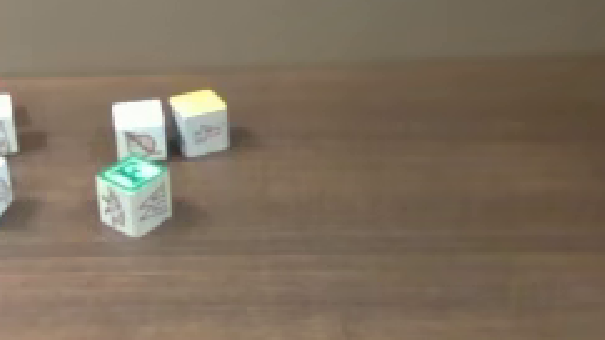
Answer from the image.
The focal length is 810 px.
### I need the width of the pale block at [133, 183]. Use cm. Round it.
4 cm

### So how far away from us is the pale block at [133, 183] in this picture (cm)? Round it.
43 cm

